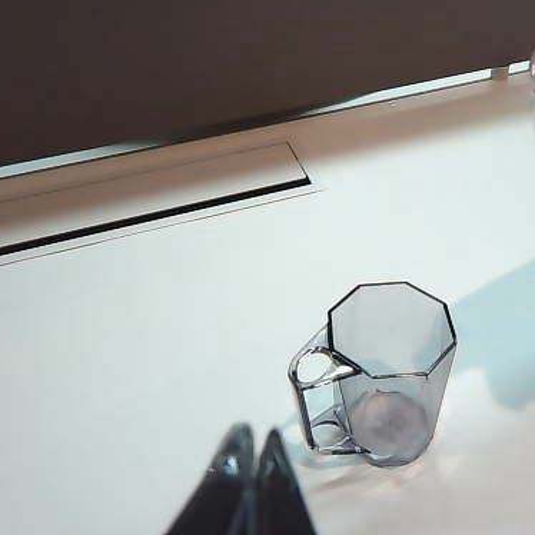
end effector tip to the mug near (386, 342) distance: 14.4in
